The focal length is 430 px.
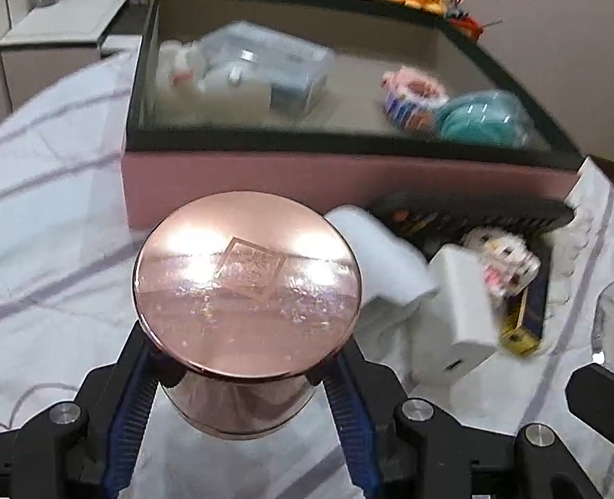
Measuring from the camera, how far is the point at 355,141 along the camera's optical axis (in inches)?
7.37

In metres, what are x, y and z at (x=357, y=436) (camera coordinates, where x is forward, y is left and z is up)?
(0.083, -0.011, -0.039)

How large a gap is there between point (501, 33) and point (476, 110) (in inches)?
58.72

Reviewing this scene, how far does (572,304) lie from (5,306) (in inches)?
12.04

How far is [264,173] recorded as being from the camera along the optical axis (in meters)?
0.187

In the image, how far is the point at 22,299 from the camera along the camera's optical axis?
15.2 centimetres

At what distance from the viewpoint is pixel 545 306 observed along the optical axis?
21.0 cm

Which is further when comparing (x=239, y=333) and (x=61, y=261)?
(x=61, y=261)

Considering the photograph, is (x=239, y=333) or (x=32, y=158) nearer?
(x=239, y=333)

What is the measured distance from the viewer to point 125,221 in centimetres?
19.5

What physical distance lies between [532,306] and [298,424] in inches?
5.43

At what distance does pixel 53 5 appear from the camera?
0.965 meters

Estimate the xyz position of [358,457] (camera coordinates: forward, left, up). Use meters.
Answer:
(0.079, -0.012, -0.042)

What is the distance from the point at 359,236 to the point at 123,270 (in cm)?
10.3

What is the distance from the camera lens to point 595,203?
1.025ft

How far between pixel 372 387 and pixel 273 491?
0.076 m

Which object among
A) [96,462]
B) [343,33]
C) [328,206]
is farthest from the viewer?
[343,33]

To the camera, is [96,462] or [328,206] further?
[328,206]

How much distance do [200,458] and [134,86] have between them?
0.163m

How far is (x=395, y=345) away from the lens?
18.7 centimetres

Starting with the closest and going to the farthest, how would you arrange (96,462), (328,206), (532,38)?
1. (96,462)
2. (328,206)
3. (532,38)

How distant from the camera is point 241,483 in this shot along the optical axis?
0.133 m

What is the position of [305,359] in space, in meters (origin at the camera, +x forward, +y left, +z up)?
(0.071, 0.000, -0.019)
